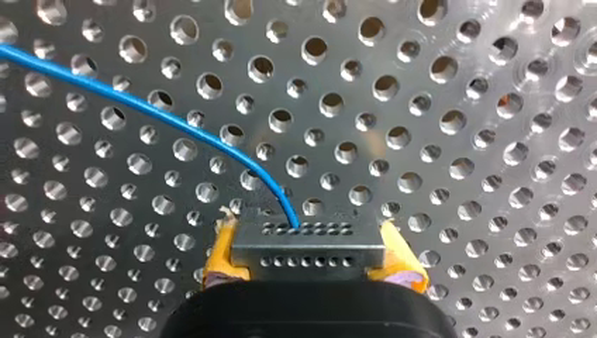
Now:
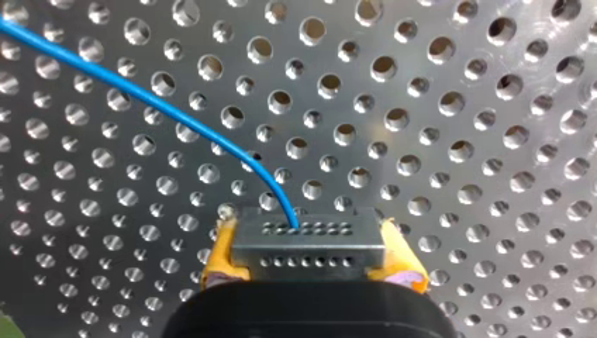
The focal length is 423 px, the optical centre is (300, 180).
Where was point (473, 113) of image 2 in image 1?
[474, 131]
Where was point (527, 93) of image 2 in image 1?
[527, 111]
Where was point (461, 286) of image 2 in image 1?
[459, 300]
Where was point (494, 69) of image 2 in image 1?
[495, 88]
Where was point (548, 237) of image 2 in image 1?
[545, 251]
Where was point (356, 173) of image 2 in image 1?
[357, 191]
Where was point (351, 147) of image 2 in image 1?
[352, 165]
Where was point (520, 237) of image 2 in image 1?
[518, 251]
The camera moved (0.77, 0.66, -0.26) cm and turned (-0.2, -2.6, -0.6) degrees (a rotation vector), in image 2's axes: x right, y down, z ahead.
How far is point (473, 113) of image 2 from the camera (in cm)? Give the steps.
Match in image 1: (474, 131)
Lens distortion: small
With the camera's turn undone = (474, 131) rotated by (0.2, 2.6, 0.6) degrees = (497, 130)
Shift in x = 497 - 473 = 24 px
Pixels from centre = 497 - 300 = 197 px
Depth = (focal length × move right - pixels from centre × move ahead) / shift = (423 × 0.77 - 197 × (-0.26)) / 24 = (325.71 - (-51.22)) / 24 = 376.93 / 24 = 15.7 cm
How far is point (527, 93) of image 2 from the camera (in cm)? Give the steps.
Match in image 1: (527, 111)
Lens distortion: small
With the camera's turn undone = (527, 111) rotated by (0.2, 2.6, 0.6) degrees = (553, 110)
Shift in x = 553 - 527 = 26 px
Pixels from centre = 553 - 300 = 253 px
Depth = (focal length × move right - pixels from centre × move ahead) / shift = (423 × 0.77 - 253 × (-0.26)) / 26 = (325.71 - (-65.78)) / 26 = 391.49 / 26 = 15.1 cm
